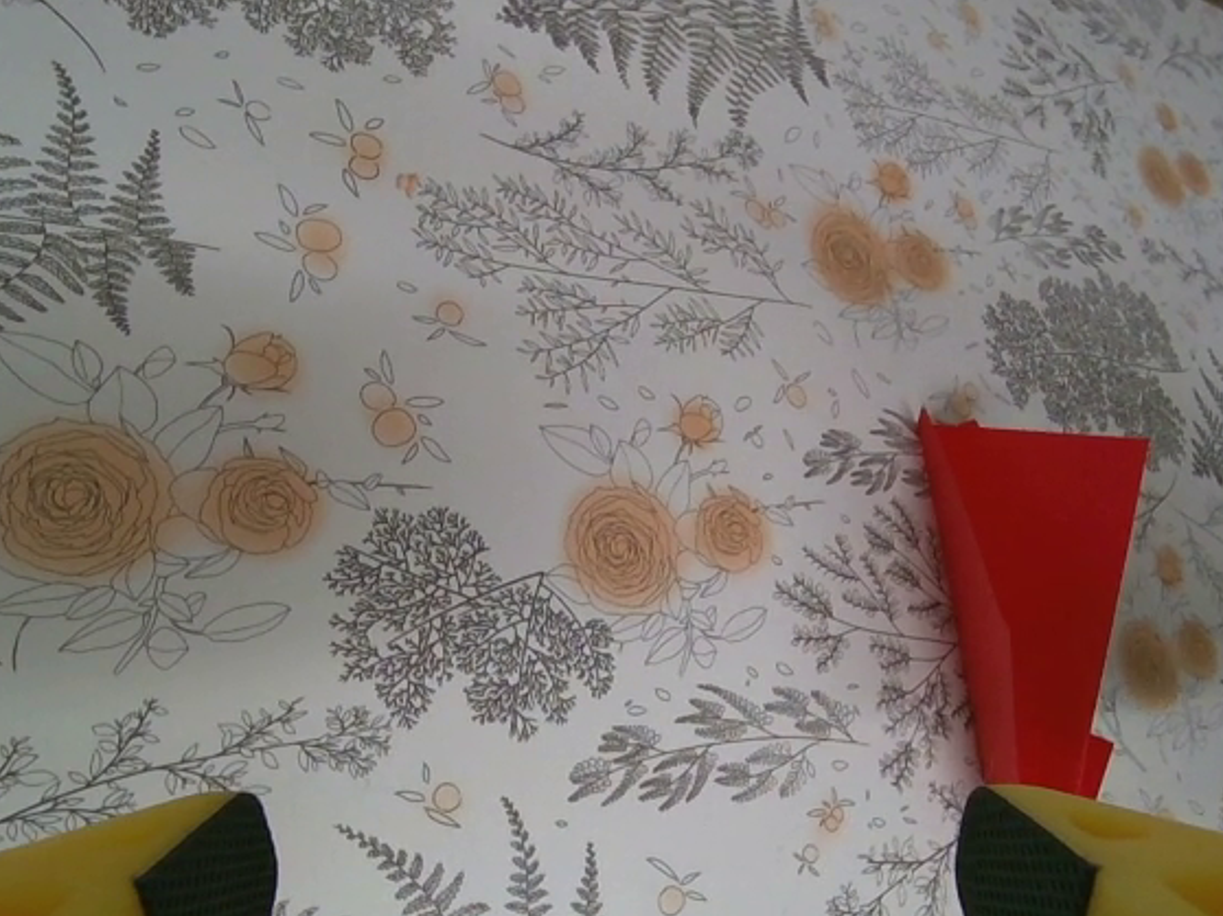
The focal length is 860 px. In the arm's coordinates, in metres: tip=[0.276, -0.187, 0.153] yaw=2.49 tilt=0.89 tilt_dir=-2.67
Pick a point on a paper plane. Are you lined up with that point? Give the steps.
Paper plane: at (1033, 577)
Going straight down, the gripper lands at: (349, 818)
Gap right in the picture ≈ 0.222 m
Gap up in the picture ≈ 0.076 m
Picture right, in the arm's axes = (cos(yaw), sin(yaw)) = (cos(2.49), sin(2.49)) = (-0.795, 0.606)
Picture up, in the arm's axes = (-sin(yaw), cos(yaw)) = (-0.606, -0.795)
Move = gap right × picture right + gap up × picture up = 0.222 × (-0.795, 0.606) + 0.076 × (-0.606, -0.795) = (-0.223, 0.074) m
Goal = tip + move = (0.276, -0.187) + (-0.223, 0.074) = (0.053, -0.113) m
Distance to move = √((-0.223)² + 0.074²) = 0.235 m
Lined up (within 0.02 m)? 0.235 ≥ 0.02, so no
